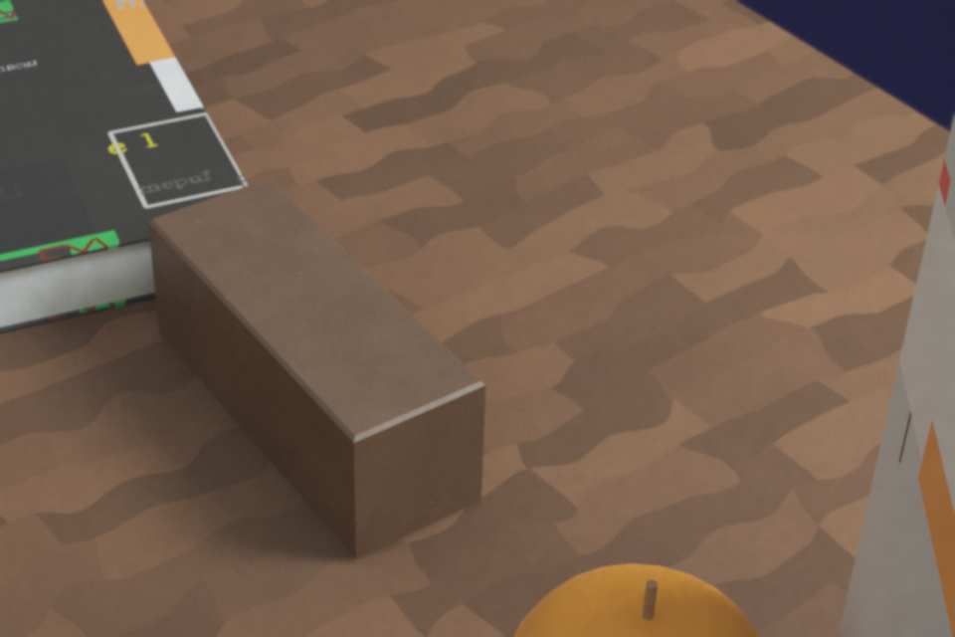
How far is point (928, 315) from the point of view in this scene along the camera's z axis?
360mm

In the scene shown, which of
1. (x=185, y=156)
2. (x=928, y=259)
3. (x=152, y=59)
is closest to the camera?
(x=928, y=259)

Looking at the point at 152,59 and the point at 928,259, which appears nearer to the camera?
the point at 928,259

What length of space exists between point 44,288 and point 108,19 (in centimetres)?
14.3

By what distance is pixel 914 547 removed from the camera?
1.192 feet

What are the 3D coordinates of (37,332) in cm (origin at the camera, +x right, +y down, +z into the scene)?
(-13.4, 0.4, 56.4)

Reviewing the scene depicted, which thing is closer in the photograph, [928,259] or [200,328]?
[928,259]

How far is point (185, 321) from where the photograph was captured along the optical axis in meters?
0.540

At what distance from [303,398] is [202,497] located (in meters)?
0.050

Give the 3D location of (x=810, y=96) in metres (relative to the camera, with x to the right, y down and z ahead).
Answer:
(0.123, -0.082, 0.683)

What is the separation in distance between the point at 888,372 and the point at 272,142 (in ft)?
0.752

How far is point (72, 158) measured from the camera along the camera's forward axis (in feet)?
1.956

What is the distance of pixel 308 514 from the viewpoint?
19.95 inches

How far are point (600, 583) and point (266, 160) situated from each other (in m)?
0.273

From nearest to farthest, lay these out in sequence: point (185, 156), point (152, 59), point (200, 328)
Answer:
point (200, 328) → point (185, 156) → point (152, 59)

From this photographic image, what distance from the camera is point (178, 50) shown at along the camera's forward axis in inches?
27.40

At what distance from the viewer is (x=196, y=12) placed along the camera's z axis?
28.28 inches

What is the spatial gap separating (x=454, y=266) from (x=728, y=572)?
0.499ft

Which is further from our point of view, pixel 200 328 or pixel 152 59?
pixel 152 59

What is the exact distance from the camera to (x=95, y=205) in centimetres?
57.6

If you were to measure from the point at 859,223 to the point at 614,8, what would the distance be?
160 millimetres

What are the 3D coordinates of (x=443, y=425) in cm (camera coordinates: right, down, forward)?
(-0.9, 2.8, 48.3)

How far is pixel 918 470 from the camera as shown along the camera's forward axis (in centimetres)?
36.3
